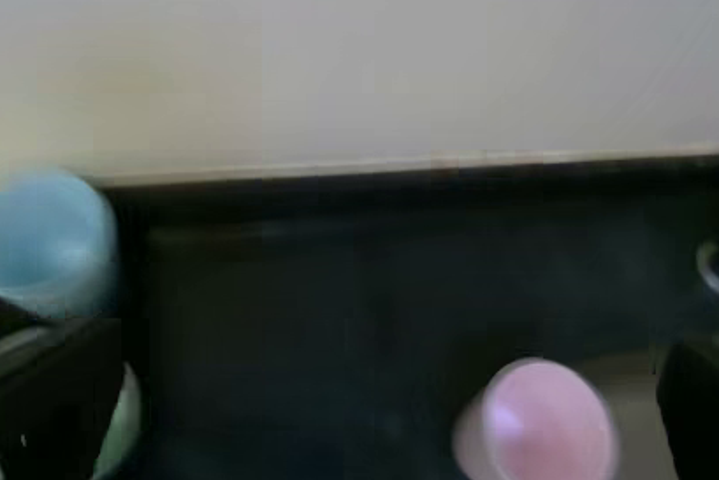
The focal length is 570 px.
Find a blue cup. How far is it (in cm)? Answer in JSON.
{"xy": [32, 229], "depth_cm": 32.5}
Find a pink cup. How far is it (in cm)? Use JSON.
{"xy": [537, 431], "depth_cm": 36.2}
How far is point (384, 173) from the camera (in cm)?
41.3
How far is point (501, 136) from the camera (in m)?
0.401
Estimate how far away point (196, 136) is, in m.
0.338
